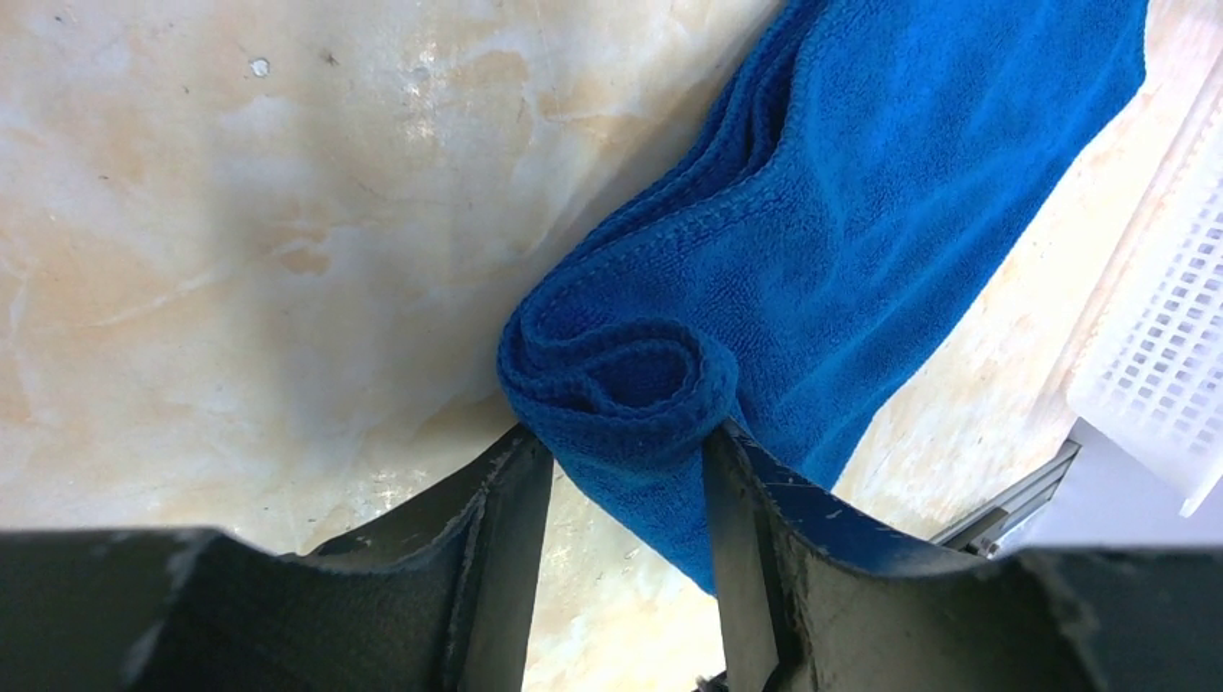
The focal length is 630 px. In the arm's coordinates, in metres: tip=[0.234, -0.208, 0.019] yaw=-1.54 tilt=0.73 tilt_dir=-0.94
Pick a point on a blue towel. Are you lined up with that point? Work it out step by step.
Blue towel: at (770, 287)
Going straight down, the gripper lands at: (621, 426)
Error right in the image ≈ 0.043 m
Error up in the image ≈ 0.027 m
Image right, in the arm's axes = (cos(yaw), sin(yaw)) = (cos(-1.54), sin(-1.54)) = (0.031, -1.000)
Image up, in the arm's axes = (-sin(yaw), cos(yaw)) = (1.000, 0.031)
Move = error right * image right + error up * image up = 0.043 * (0.031, -1.000) + 0.027 * (1.000, 0.031) = (0.028, -0.042) m
New position = tip + move = (0.234, -0.208) + (0.028, -0.042) = (0.262, -0.250) m
Length of the move = sqrt(0.028^2 + (-0.042)^2) = 0.050 m
Lined up (within 0.02 m)? 0.050 >= 0.02, so no
